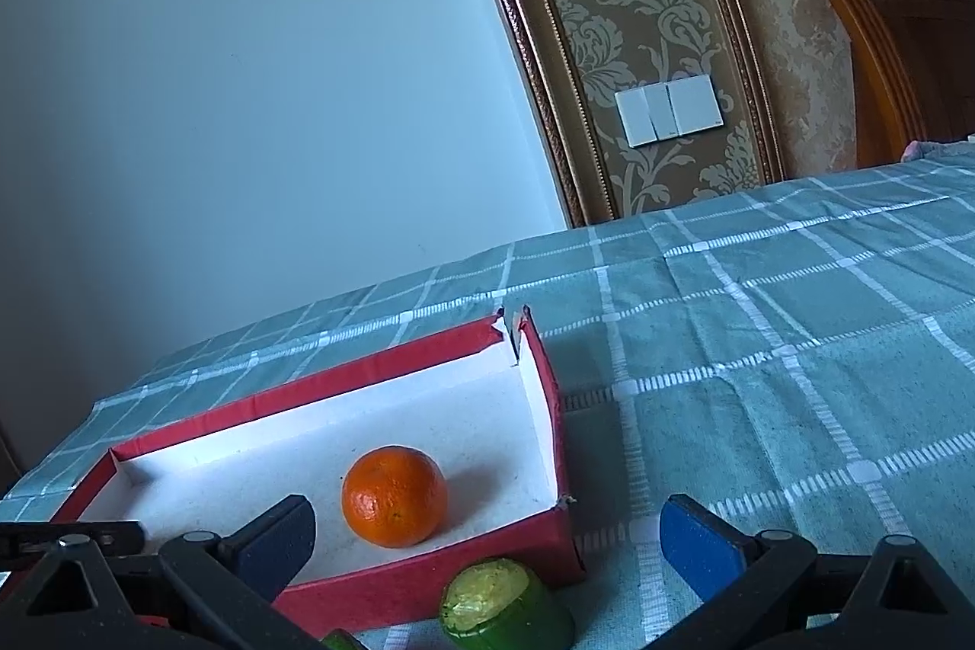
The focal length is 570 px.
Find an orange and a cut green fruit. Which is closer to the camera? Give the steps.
Orange: at (394, 496), depth ~ 21.0 cm
Cut green fruit: at (506, 610), depth ~ 14.5 cm
Comparison: 14.5 < 21.0
Closer to the camera: cut green fruit
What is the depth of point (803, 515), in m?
0.169
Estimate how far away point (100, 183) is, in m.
0.757
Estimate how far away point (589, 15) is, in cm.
70.9
